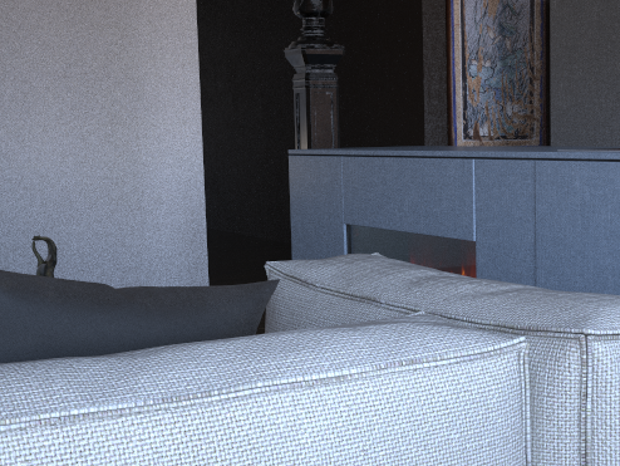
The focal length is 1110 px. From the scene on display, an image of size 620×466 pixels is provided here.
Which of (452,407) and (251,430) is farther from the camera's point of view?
(452,407)

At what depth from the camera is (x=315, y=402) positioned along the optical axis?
123cm

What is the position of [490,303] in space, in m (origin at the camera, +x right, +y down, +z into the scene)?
(0.26, 0.10, 1.61)

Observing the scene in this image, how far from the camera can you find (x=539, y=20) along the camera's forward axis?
24.6ft

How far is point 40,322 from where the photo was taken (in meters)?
1.39

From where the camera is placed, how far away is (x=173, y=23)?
650 cm

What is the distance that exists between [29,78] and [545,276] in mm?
3948

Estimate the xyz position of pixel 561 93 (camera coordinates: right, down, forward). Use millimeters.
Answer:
(1496, -831, 6550)

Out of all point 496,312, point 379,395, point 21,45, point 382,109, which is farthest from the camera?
point 382,109

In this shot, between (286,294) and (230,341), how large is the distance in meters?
0.80

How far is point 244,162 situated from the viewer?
33.3ft

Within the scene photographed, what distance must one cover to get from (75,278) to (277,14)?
368 centimetres

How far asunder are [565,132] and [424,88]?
1.08 metres

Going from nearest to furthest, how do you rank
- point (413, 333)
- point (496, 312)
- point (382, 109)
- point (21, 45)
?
point (413, 333) < point (496, 312) < point (21, 45) < point (382, 109)

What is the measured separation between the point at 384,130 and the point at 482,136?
2.40 feet

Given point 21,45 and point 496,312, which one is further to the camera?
point 21,45

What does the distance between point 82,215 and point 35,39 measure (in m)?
0.97

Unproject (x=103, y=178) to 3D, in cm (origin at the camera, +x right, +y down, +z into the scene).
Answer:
(-114, -30, 639)

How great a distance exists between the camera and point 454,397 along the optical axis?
1.30 meters

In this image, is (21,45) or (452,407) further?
(21,45)

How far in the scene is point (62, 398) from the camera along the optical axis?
3.79ft

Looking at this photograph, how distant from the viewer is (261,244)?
934cm

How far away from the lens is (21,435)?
1107mm
